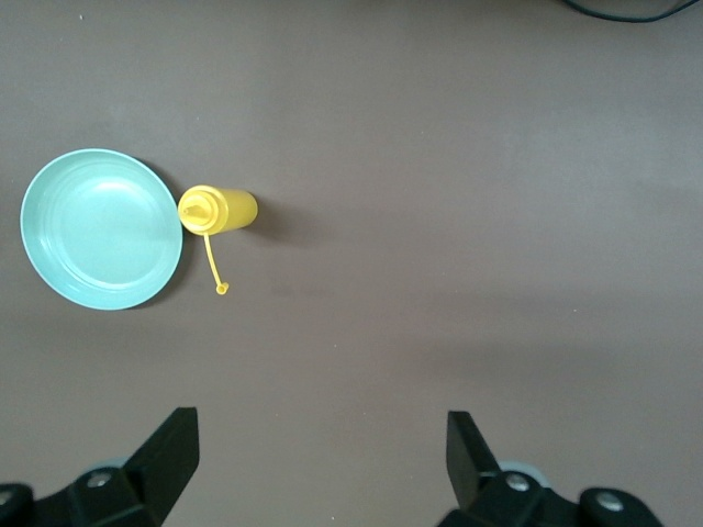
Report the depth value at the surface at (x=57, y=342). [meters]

0.569 m.

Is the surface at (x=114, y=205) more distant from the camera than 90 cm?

Nope.

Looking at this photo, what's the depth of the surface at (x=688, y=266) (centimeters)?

54.1 cm.

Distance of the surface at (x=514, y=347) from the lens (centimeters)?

56.1 cm.

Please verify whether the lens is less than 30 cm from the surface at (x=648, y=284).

Nope.

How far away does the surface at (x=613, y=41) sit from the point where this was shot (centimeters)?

50.0 cm.

